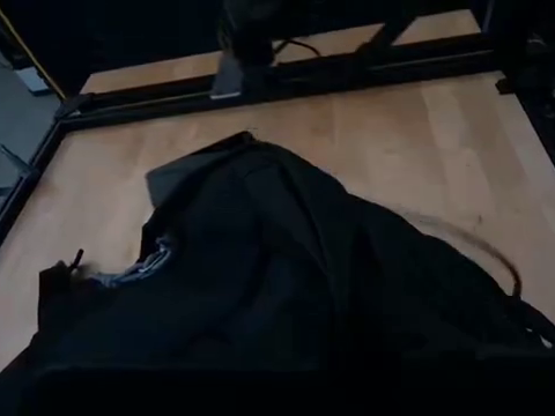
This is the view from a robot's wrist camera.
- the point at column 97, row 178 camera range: 58.5 cm
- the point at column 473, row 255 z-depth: 37.3 cm
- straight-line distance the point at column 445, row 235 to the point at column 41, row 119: 292.2 cm
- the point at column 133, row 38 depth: 127.2 cm
